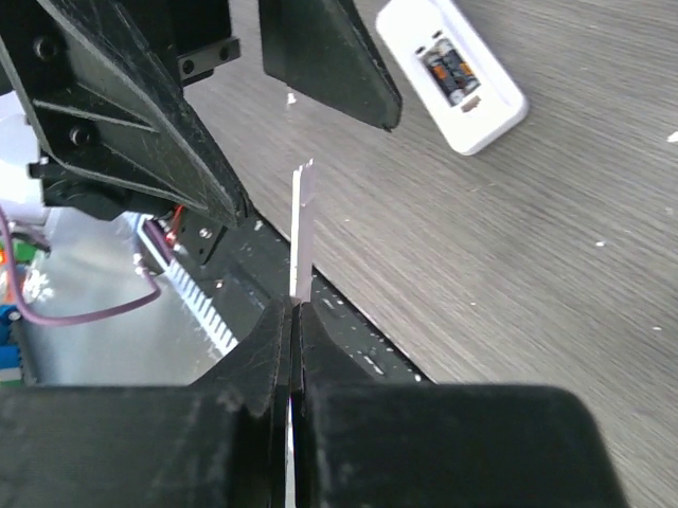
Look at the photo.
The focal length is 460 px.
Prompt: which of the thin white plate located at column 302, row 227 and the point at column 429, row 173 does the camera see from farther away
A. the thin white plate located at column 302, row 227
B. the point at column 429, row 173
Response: B

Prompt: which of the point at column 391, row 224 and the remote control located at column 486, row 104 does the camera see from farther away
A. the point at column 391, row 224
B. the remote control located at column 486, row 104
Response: A

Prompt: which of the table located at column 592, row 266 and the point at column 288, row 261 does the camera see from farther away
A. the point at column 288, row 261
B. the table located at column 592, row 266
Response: A

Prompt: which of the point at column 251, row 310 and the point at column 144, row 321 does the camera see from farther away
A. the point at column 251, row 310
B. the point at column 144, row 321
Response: B

